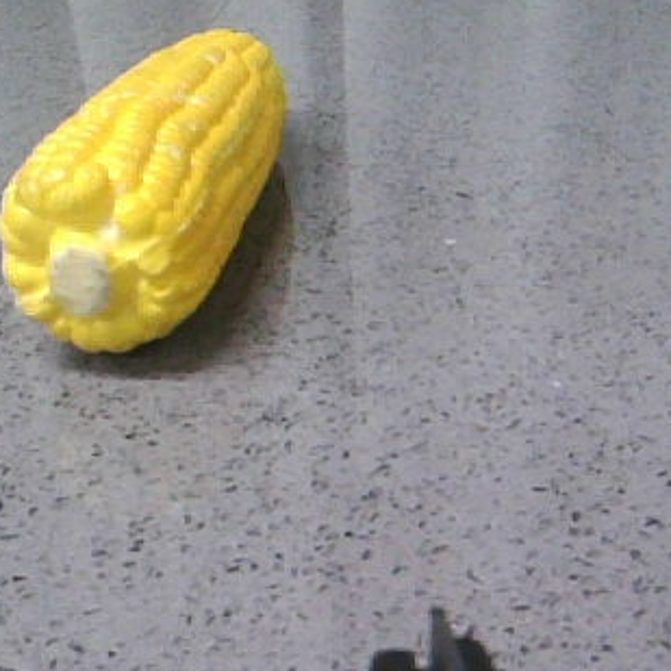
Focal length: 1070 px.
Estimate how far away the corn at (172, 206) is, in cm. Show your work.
Physical span ≈ 4.7 cm
Endpoints: (78, 112), (225, 259)
Span in the image = √((225 - 78)² + (259 - 112)²) = 208 px
Depth = focal length × physical span / span in the image = 1070 × 4.7 / 208 = 24.2 cm
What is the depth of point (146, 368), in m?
0.258
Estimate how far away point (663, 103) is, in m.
0.416
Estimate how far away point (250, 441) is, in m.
0.234
